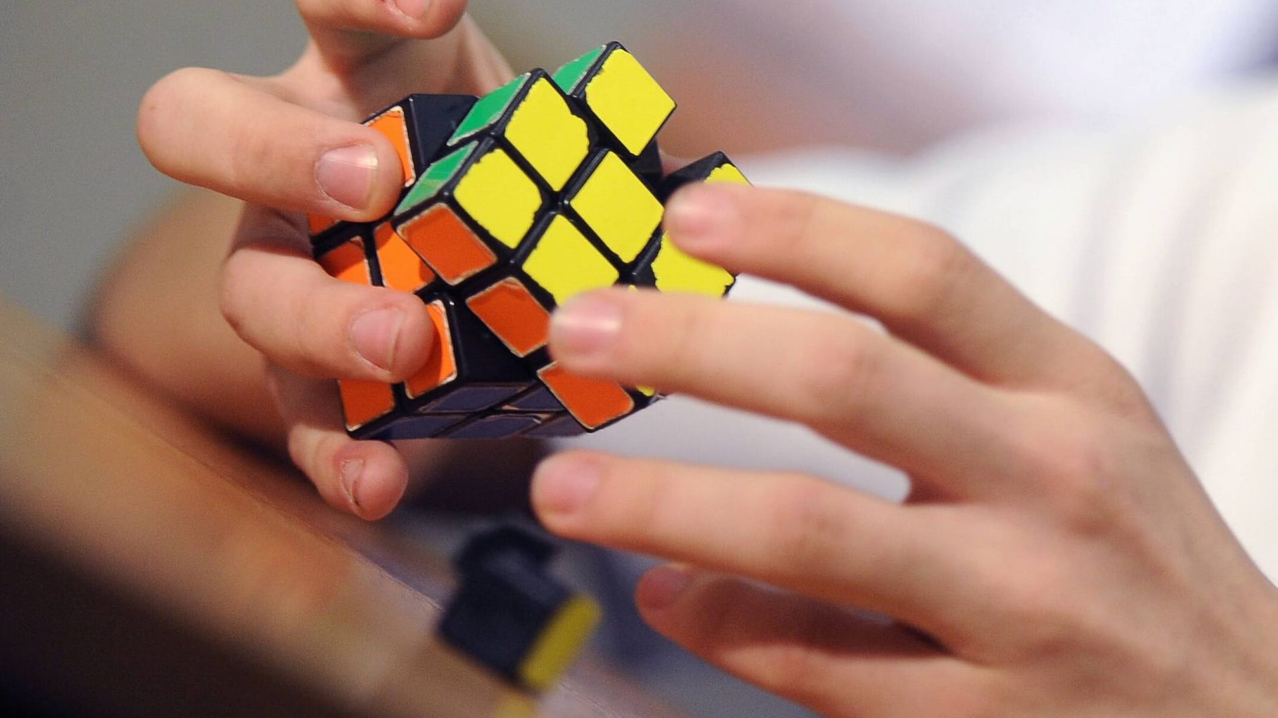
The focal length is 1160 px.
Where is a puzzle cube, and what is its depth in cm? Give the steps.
Pixel: (518, 245)
Endpoints: (403, 437), (629, 54)
Apparent span = sqrt((629 - 403)^2 + (437 - 54)^2) = 445 px
Physical span ≈ 8.0 cm
Depth = focal length * physical span / apparent span = 1160 * 8.0 / 445 = 20.9 cm
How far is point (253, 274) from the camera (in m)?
0.23
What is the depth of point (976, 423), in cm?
16.7
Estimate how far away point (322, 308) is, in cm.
21.5
